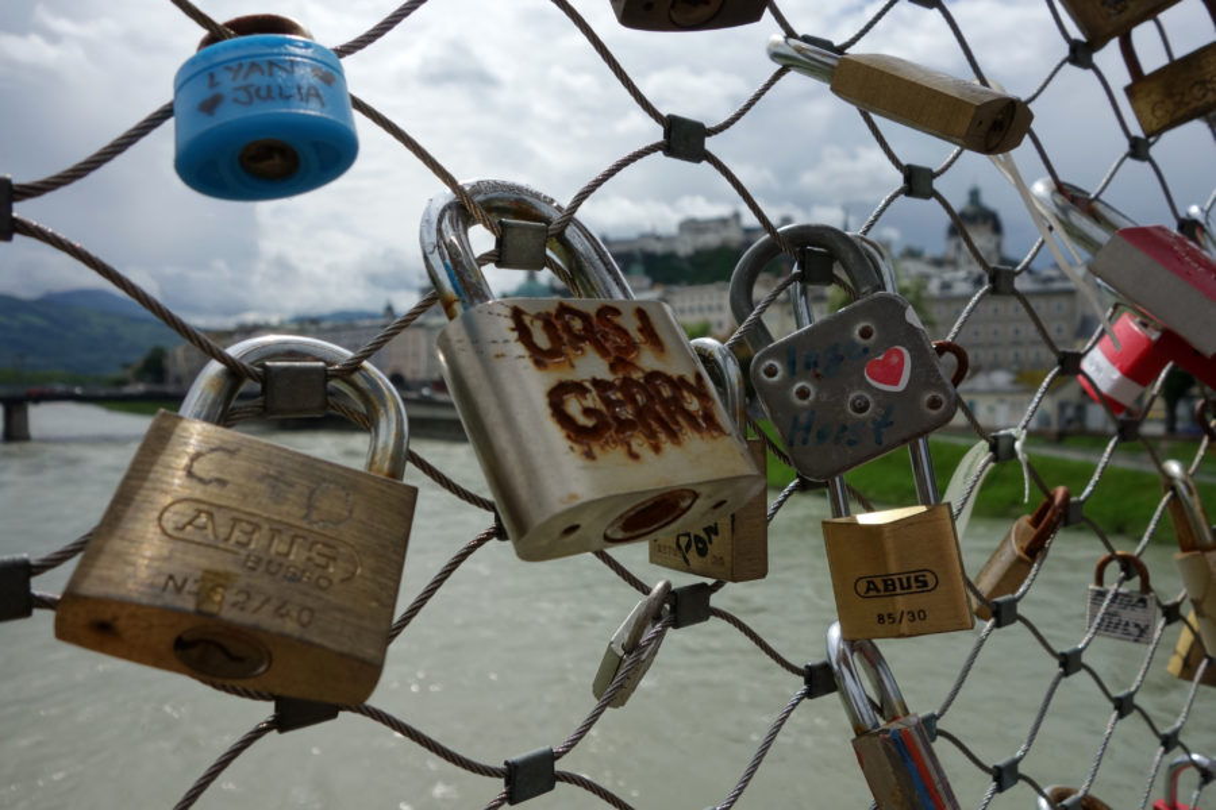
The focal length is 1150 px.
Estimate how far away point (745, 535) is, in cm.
24.3
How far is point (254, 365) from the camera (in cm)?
19.4
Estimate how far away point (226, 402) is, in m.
0.189
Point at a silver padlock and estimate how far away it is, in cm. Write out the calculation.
Position in the image: (578, 392)
Edges: (438, 197), (678, 529)
Apparent size = sqrt((678 - 438)^2 + (529 - 197)^2) = 410 px
Real size: about 6.6 cm
Depth = focal length * real size / apparent size = 1150 * 6.6 / 410 = 18.5 cm
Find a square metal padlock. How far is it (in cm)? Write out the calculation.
Position in the image: (854, 385)
Edges: (770, 417), (935, 353)
Apparent size = sqrt((935 - 770)^2 + (417 - 353)^2) = 177 px
Real size: about 3.6 cm
Depth = focal length * real size / apparent size = 1150 * 3.6 / 177 = 23.4 cm
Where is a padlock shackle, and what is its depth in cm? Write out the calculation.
Position in the image: (311, 348)
Edges: (203, 367), (408, 424)
Apparent size = sqrt((408 - 203)^2 + (424 - 367)^2) = 213 px
Real size: about 3.6 cm
Depth = focal length * real size / apparent size = 1150 * 3.6 / 213 = 19.4 cm
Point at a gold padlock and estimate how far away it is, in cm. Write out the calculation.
Position in the image: (250, 546)
Edges: (91, 648), (407, 443)
Apparent size = sqrt((407 - 91)^2 + (648 - 443)^2) = 377 px
Real size: about 5.3 cm
Depth = focal length * real size / apparent size = 1150 * 5.3 / 377 = 16.2 cm
